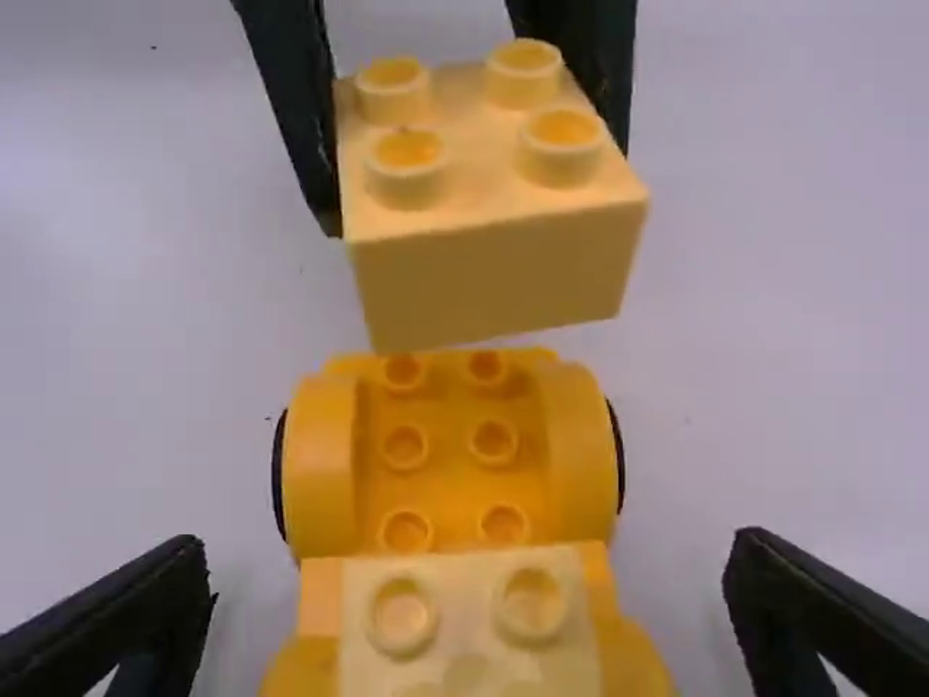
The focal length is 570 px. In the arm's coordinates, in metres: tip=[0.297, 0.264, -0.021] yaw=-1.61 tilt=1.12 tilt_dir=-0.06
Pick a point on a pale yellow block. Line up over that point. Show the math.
Pale yellow block: pixel (482, 623)
Going straight down, the gripper lands at: (470, 563)
Error right in the picture ~ 0.001 m
Error up in the picture ~ -0.014 m
Picture right, in the arm's axes = (cos(yaw), sin(yaw)) = (cos(-1.61), sin(-1.61)) = (-0.039, -0.999)
Picture up, in the arm's axes = (-sin(yaw), cos(yaw)) = (0.999, -0.039)
Move = error right * picture right + error up * picture up = 0.001 * (-0.039, -0.999) + (-0.014) * (0.999, -0.039) = (-0.014, 0.000) m
Target = tip + move = (0.297, 0.264) + (-0.014, 0.000) = (0.283, 0.264) m
Length of the move = sqrt((-0.014)**2 + 0.000**2) = 0.014 m
Already lined up (within 0.02 m)? 0.014 < 0.02, so yes
